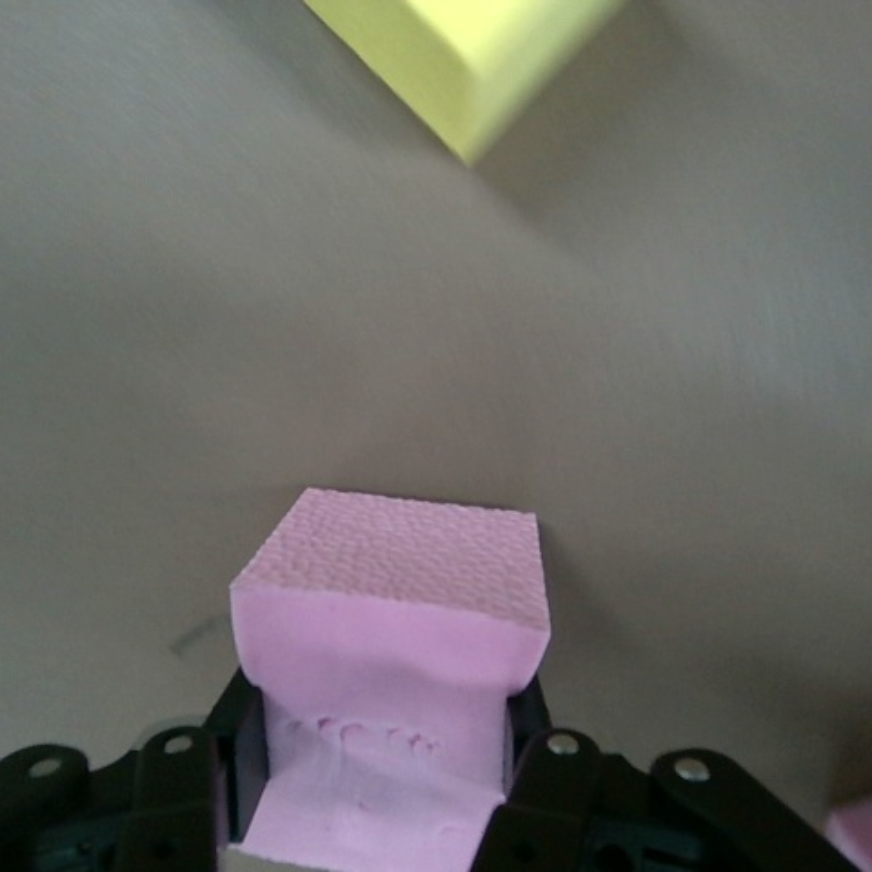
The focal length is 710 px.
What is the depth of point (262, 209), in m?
0.181
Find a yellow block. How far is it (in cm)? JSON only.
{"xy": [465, 62], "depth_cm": 12.2}
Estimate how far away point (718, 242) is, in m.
0.181
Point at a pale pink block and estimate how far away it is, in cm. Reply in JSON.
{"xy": [393, 616], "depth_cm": 13.0}
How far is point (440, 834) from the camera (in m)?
0.141
